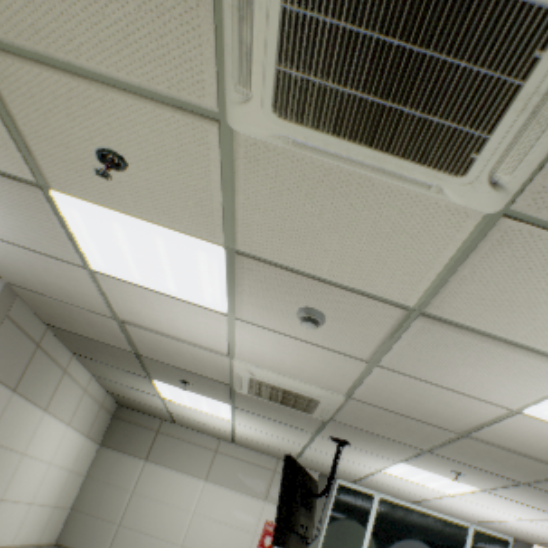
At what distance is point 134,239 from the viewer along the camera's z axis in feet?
10.7

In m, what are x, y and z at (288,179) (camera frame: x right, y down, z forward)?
(0.06, -0.36, 2.26)

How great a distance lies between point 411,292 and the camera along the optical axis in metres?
2.73

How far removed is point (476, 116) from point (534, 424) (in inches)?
116

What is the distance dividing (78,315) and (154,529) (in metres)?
5.07

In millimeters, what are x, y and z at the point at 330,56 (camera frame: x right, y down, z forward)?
(156, -582, 1579)

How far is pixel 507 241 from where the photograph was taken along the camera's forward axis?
6.97 feet

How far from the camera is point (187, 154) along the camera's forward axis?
234 centimetres

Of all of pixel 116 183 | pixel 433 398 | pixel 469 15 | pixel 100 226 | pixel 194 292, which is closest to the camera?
pixel 469 15

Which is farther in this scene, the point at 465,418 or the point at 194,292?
the point at 465,418

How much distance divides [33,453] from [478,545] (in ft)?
22.4

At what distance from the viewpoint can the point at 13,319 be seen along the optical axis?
209 inches

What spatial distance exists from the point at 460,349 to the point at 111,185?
2.01 m

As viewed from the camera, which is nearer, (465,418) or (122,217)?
(122,217)

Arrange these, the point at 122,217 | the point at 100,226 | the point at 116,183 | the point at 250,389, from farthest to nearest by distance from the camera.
the point at 250,389, the point at 100,226, the point at 122,217, the point at 116,183

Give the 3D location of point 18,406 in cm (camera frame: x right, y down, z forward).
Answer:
(-256, 135, 598)

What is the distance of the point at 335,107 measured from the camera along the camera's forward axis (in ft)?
5.71

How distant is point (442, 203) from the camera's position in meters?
2.06

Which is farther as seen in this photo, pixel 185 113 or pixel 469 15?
pixel 185 113

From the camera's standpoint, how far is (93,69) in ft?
6.80

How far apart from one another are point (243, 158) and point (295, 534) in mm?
4975

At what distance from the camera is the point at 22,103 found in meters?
2.42

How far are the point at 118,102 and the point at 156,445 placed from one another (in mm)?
7992
